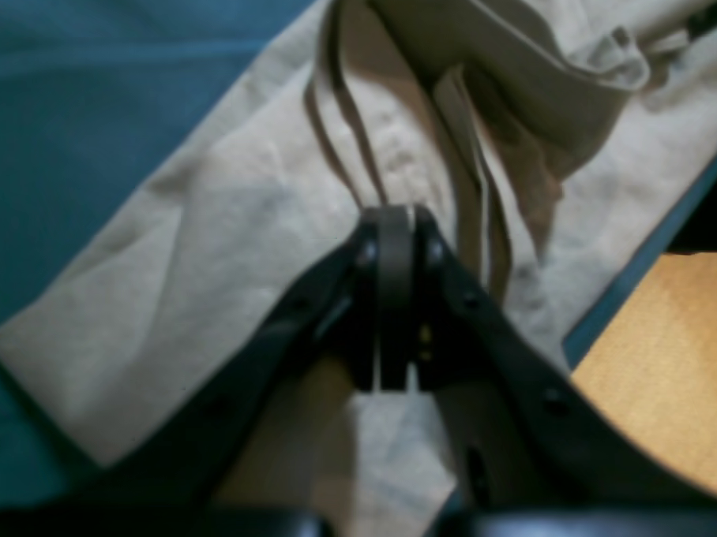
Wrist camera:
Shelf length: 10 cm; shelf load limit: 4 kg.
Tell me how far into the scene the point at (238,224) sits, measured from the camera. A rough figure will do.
Roughly 0.17 m.
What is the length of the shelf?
The shelf is 10 cm long.
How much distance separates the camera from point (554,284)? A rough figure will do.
Looks like 0.18 m.
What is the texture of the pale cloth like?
Wrinkled and folded
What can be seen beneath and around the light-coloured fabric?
There is a dark teal surface around it, with a tan area at the lower right.
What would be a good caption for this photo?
A black gripper reaches over a crumpled piece of fabric.
